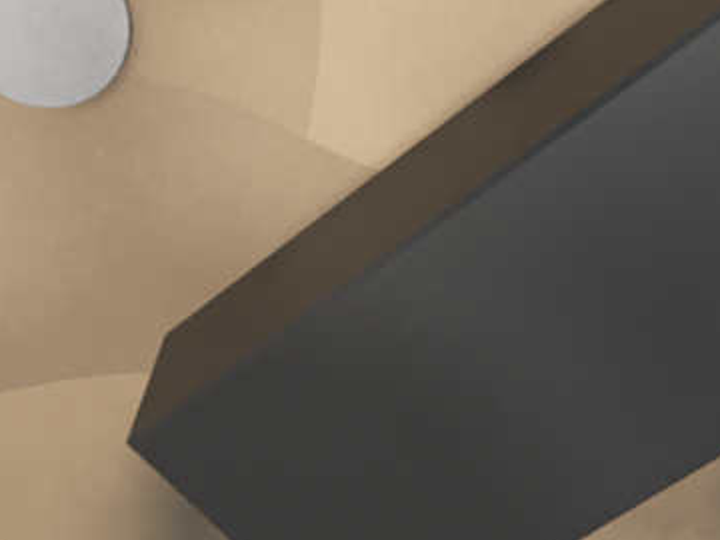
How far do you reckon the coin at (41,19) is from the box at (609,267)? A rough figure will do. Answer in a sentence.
The box at (609,267) lies at a distance from the coin at (41,19) of about 8 cm.

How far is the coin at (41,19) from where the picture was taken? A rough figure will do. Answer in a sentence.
The coin at (41,19) appears at a camera distance of 12 cm.

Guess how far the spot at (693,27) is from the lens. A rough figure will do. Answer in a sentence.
From the lens, the spot at (693,27) is about 10 cm away.

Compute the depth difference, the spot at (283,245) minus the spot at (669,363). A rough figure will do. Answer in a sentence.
Taking the spot at (669,363) as the reference, the spot at (283,245) is farther away by 2 cm.

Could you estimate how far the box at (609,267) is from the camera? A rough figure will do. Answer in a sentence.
The range from the camera to the box at (609,267) is 11 cm.

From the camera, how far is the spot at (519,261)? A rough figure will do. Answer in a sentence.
In camera coordinates, the spot at (519,261) has a depth of 11 cm.

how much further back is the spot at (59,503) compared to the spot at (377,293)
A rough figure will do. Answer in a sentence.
Seen from the camera, the spot at (59,503) lies further off than the spot at (377,293) by about 5 cm.

